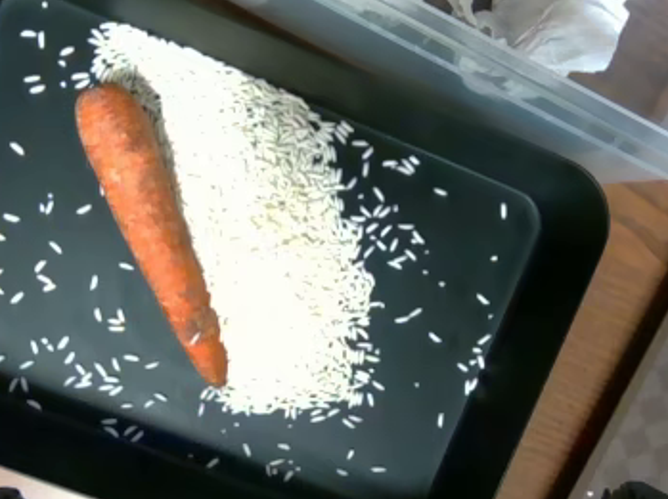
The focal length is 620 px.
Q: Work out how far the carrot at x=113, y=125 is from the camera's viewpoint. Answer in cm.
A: Approximately 23.5 centimetres
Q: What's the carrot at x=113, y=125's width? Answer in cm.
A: Approximately 2.4 centimetres
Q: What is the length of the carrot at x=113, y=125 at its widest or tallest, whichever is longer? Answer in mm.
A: Approximately 127 millimetres
